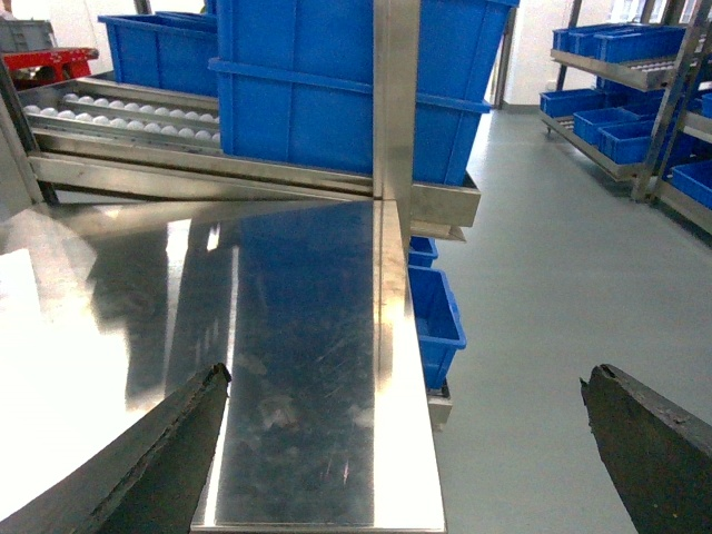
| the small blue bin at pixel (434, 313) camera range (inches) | 51.5 |
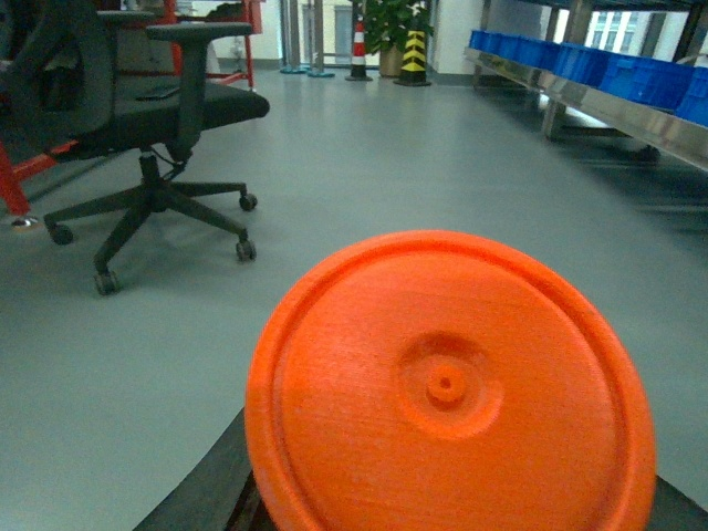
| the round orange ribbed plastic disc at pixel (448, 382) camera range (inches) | 2.5 |
